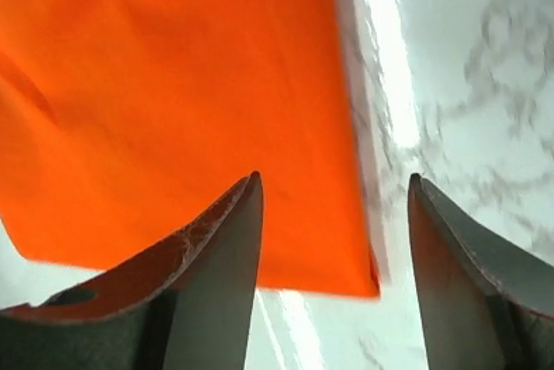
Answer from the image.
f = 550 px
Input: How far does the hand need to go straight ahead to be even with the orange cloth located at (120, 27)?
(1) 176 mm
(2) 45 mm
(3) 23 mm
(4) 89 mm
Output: (4)
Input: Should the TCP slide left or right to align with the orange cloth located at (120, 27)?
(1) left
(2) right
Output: (1)
